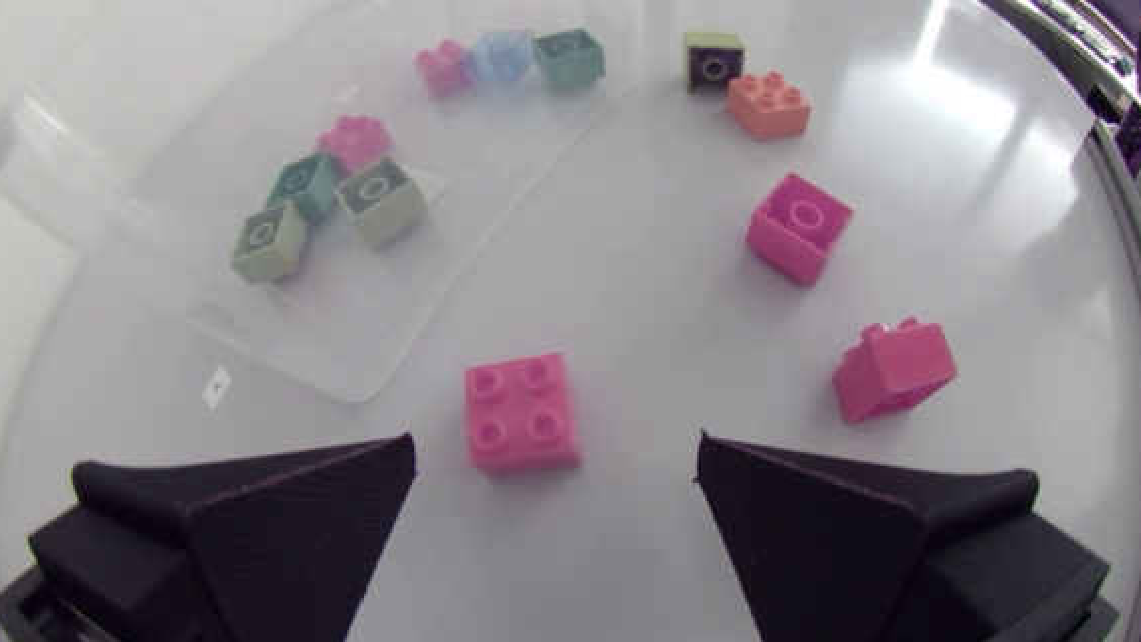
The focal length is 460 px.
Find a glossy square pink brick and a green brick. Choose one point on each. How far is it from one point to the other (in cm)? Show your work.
Glossy square pink brick: pixel (522, 433), depth: about 12.7 cm
Green brick: pixel (566, 51), depth: about 21.5 cm
Offset across the image: about 18.0 cm
Depth offset = 21.5 - 12.7 = 8.8 cm
Straight-line distance = sqrt(offset across the image^2 + depth offset^2) = sqrt(18.0^2 + 8.8^2) = 20.0 cm
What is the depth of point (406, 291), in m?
0.182
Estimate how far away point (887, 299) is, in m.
0.146
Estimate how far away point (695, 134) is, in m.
0.202
